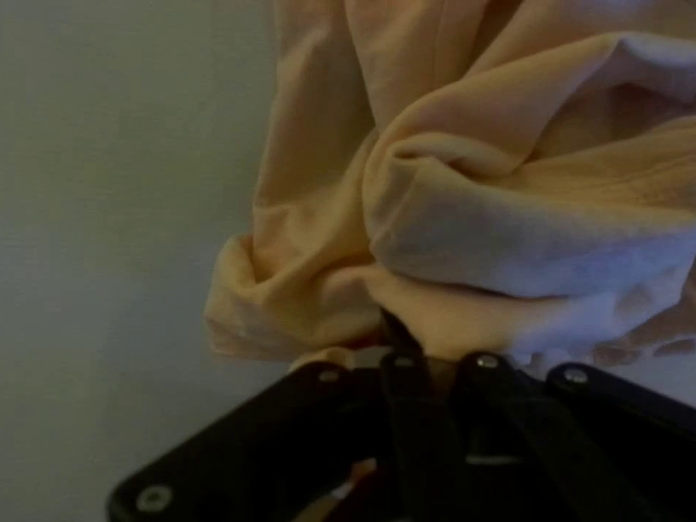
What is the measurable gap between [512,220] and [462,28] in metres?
0.07

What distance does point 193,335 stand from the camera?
334 mm

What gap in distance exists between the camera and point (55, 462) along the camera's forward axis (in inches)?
17.77

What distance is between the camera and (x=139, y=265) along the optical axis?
31.9cm

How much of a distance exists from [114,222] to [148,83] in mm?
91

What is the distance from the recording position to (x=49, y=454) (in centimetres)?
44.9

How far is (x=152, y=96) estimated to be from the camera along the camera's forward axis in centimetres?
26.2

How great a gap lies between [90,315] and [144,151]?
0.14 metres

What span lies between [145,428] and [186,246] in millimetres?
173

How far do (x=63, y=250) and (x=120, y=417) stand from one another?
0.14 metres

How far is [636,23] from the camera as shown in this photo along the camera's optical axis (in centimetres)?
15.4

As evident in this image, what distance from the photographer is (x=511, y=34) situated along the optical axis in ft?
0.52

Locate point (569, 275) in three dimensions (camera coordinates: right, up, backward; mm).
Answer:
(58, -4, -144)

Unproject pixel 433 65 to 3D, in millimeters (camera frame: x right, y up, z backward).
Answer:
(26, 61, -168)

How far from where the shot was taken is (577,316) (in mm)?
150

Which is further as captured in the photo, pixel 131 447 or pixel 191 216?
pixel 131 447

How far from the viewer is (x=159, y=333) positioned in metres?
0.34

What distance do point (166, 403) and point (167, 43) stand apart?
24.4 cm

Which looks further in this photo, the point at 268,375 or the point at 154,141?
the point at 268,375

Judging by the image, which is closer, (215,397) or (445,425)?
(445,425)

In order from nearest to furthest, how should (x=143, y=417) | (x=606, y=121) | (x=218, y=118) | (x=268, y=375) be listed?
(x=606, y=121) → (x=218, y=118) → (x=268, y=375) → (x=143, y=417)

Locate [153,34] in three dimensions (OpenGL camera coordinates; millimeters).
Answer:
(-92, 107, -247)

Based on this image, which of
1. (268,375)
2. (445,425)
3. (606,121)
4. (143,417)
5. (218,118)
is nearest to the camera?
(445,425)
